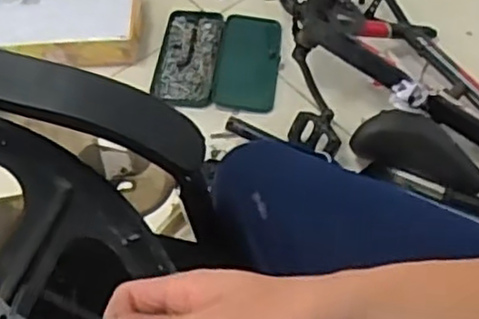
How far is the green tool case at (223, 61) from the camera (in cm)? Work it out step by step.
Edge pixels: (156, 62), (280, 62)
Actual span ≈ 25.8 cm
Span in pixels = 280 - 156 = 124 px
Focal length ≈ 670 px
Depth = focal length * actual span / span in pixels = 670 * 25.8 / 124 = 139.4 cm
